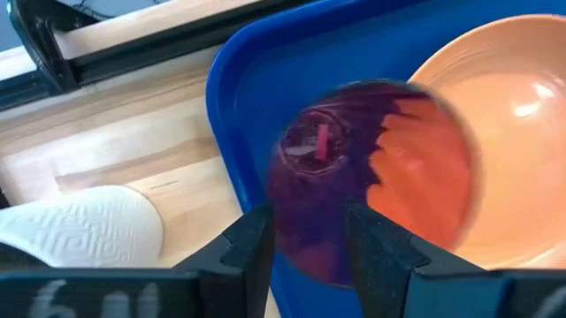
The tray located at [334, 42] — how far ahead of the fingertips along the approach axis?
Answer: 17.9 cm
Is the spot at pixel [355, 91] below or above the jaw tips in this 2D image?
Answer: Above
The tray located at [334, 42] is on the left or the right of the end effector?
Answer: Right
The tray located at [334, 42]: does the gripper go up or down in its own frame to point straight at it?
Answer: Up
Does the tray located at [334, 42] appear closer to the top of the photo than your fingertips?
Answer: Yes
